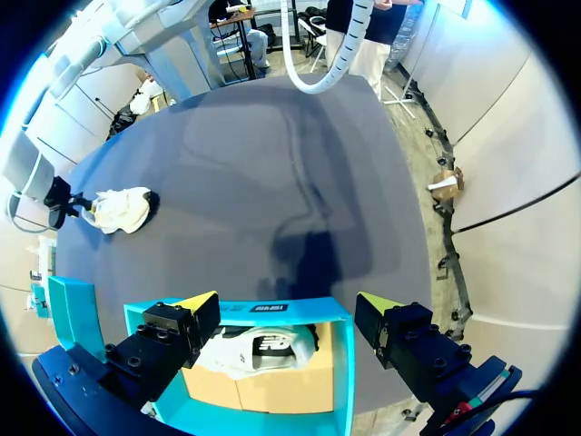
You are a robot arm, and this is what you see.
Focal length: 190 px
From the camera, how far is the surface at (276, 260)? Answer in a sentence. Its depth is about 0.366 m.
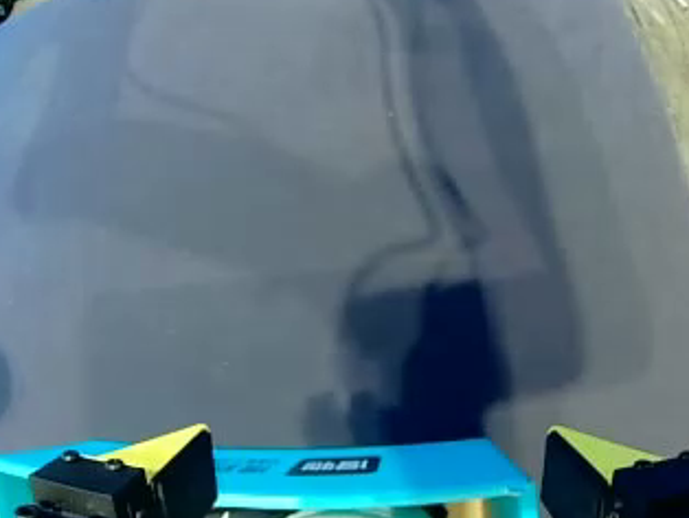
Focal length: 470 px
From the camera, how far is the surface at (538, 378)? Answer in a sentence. Its depth is about 0.339 m.
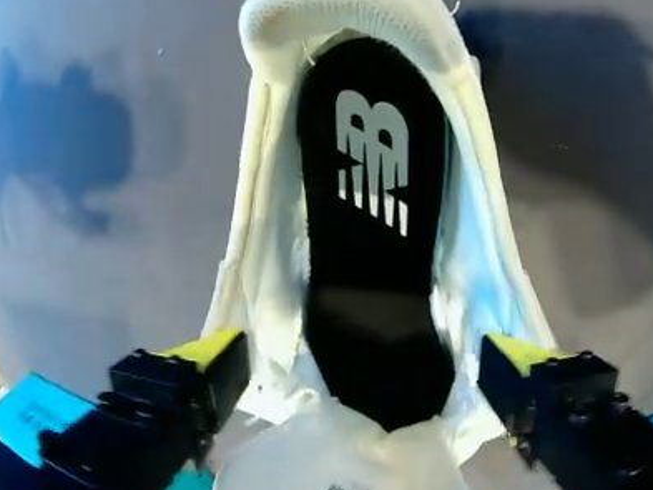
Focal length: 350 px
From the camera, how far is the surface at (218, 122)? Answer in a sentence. Its depth is about 0.187 m.
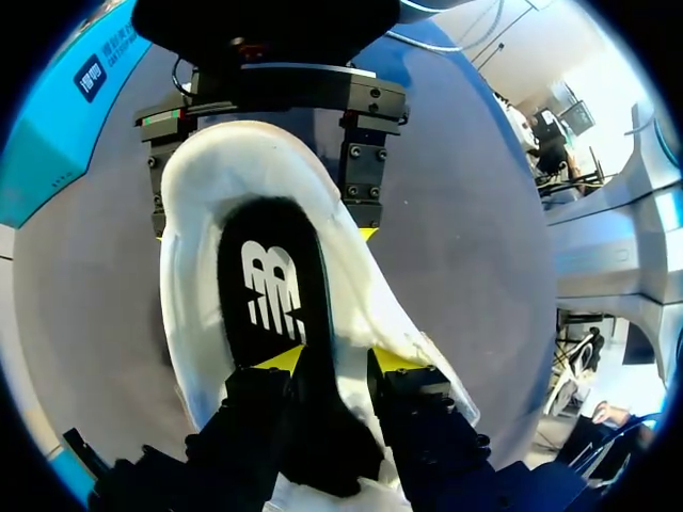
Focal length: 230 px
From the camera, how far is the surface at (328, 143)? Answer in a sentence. Its depth is about 0.176 m.
